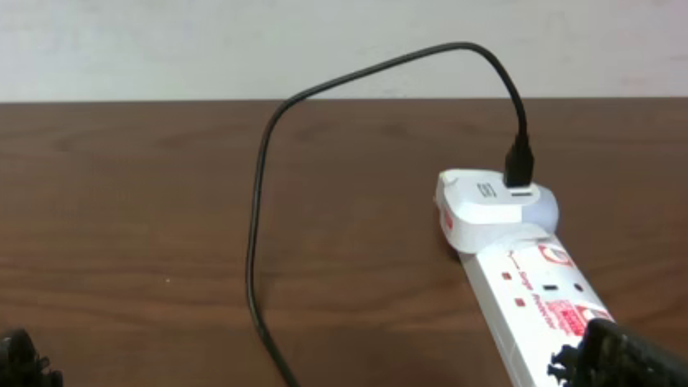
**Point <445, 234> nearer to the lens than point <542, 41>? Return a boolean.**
True

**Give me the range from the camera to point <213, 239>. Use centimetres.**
About 38.2 cm from the camera.

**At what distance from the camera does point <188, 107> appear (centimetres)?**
Around 57.8 cm.

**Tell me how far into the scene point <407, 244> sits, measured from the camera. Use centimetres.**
The camera is 38.3 cm from point <407, 244>.

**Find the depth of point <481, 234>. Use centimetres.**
The depth is 34.3 cm.

